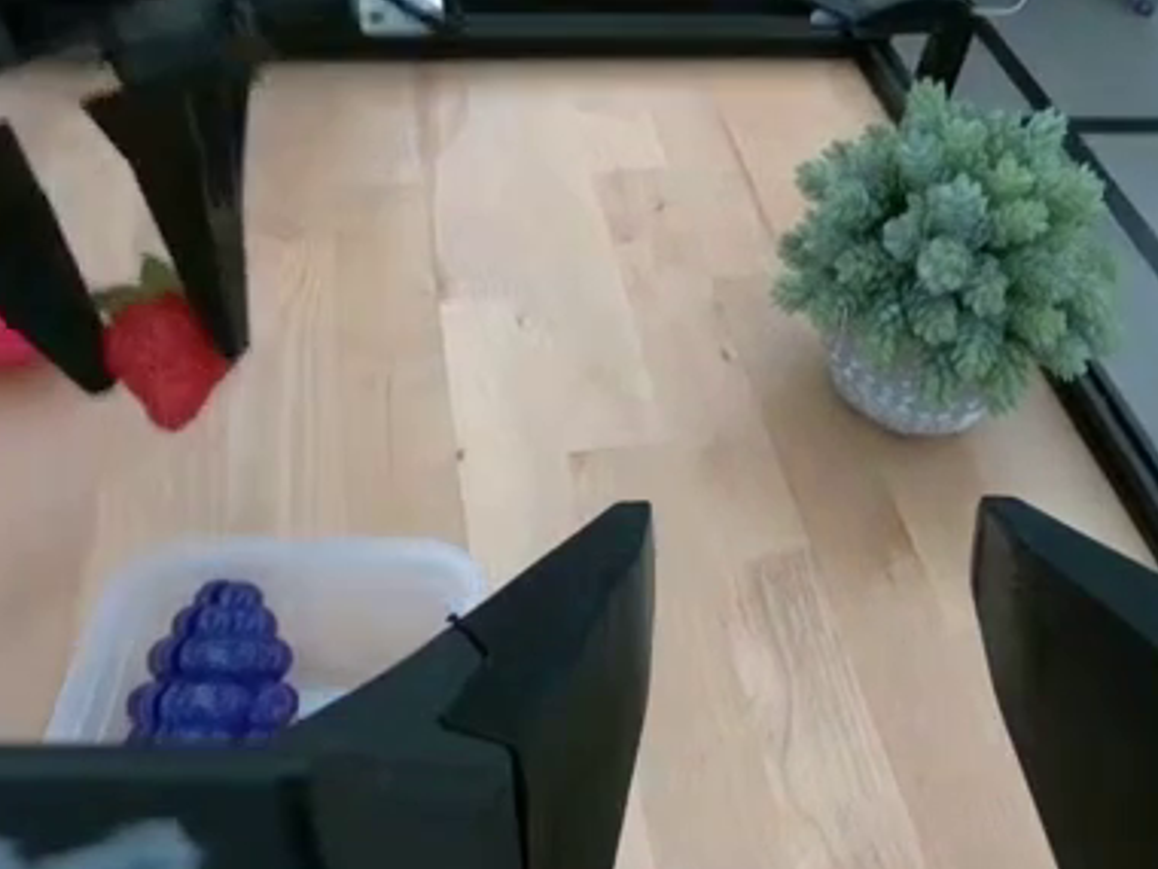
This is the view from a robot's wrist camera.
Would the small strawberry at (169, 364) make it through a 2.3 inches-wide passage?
yes
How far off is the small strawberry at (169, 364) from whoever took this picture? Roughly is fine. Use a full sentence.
The small strawberry at (169, 364) is at a depth of 25 centimeters.
